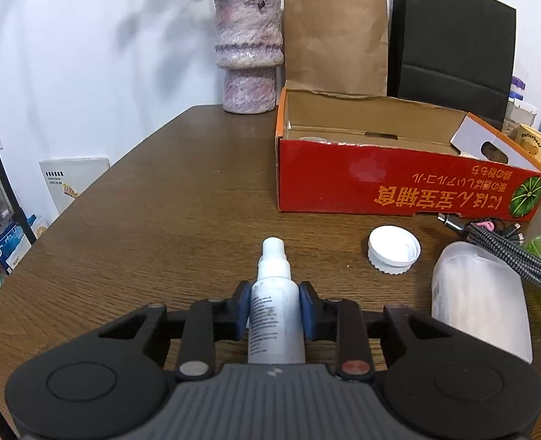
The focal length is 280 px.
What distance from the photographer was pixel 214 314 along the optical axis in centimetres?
10.1

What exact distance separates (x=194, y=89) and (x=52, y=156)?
672 millimetres

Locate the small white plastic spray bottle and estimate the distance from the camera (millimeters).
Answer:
(276, 306), 128 millimeters

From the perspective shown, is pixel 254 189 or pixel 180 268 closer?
pixel 180 268

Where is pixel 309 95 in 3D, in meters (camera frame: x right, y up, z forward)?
(0.059, 0.188, 0.387)

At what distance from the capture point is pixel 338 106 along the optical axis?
394 mm

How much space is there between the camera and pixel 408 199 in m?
0.23

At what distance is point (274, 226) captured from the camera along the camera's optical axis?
234 mm

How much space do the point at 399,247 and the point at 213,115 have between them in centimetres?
44.4

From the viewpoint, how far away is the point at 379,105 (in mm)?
386

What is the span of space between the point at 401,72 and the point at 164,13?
54.1cm

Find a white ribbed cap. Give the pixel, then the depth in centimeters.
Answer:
[394, 250], 18.6 centimeters

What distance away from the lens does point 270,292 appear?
134 millimetres

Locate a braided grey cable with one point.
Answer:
[507,246]

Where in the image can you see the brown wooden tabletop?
(148,232)

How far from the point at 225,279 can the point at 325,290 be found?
70 millimetres

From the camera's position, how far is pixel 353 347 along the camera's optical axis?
0.226 feet

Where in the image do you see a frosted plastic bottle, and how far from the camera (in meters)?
(478,298), 0.118 meters

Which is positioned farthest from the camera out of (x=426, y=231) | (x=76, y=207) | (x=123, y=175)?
(x=123, y=175)

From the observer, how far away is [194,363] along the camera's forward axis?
6.2 centimetres

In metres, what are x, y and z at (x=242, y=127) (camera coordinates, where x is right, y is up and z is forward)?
(-0.047, 0.155, 0.443)

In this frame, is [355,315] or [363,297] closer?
[355,315]

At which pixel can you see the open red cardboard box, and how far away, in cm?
(389, 180), 21.9 cm
